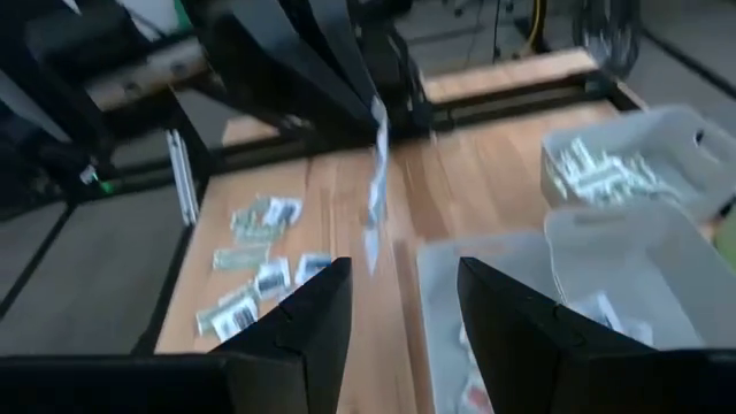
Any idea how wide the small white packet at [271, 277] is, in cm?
5.0cm
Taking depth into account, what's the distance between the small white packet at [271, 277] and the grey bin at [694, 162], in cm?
57.1cm
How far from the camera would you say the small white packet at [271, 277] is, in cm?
50.3cm
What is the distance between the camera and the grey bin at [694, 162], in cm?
47.5cm
